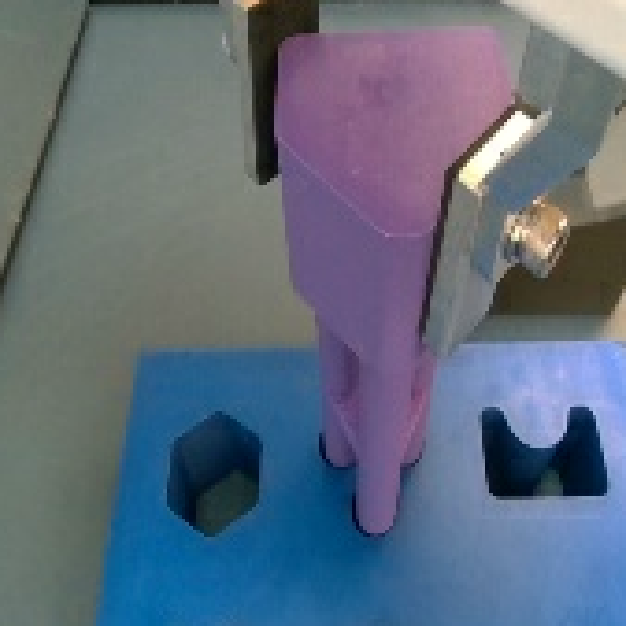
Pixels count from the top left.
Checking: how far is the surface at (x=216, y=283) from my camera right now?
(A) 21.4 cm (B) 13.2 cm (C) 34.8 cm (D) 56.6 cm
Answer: (C) 34.8 cm
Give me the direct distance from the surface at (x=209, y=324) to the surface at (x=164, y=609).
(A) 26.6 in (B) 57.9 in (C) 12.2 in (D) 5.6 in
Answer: (D) 5.6 in
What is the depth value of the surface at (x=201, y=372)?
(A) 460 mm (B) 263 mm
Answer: (B) 263 mm
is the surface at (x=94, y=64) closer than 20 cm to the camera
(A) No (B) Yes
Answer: (A) No
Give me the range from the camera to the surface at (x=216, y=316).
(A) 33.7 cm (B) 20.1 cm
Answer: (A) 33.7 cm
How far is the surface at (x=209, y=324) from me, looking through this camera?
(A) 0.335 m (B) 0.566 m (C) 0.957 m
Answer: (A) 0.335 m
